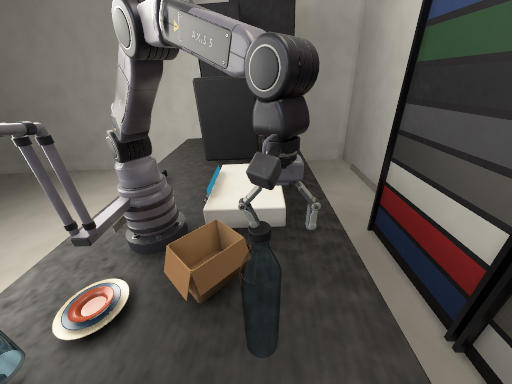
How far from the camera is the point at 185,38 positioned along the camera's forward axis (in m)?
0.26

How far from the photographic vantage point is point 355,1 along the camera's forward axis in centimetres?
278.8

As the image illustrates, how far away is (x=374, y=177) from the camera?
2723mm

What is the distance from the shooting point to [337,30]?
9.632ft

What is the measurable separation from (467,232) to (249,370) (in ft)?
4.22

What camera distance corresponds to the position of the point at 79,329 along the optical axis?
0.48 meters

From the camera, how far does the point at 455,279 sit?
1.16m

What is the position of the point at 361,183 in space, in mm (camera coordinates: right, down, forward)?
(1459, -118, 2921)

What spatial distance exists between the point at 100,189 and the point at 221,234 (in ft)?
11.11

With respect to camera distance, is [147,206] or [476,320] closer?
[147,206]

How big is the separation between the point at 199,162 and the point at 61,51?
11.443 feet

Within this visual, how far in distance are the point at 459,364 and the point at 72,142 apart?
5353mm

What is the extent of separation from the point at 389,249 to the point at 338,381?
1689 millimetres

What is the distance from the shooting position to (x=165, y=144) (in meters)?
3.73

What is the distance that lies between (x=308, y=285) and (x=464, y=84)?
1303 millimetres

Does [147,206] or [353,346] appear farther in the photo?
[147,206]

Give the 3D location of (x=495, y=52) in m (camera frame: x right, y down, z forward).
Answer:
(1.040, -0.606, 0.918)

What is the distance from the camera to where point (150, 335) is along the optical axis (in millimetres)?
472

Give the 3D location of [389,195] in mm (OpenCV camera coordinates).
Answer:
(1096, 29, 1735)

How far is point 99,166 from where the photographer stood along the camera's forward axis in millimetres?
3953

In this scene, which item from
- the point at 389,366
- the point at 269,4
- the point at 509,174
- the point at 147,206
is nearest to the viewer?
the point at 389,366

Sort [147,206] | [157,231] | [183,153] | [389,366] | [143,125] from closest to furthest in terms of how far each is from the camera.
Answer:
[389,366]
[143,125]
[147,206]
[157,231]
[183,153]

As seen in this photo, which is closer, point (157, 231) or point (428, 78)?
point (157, 231)
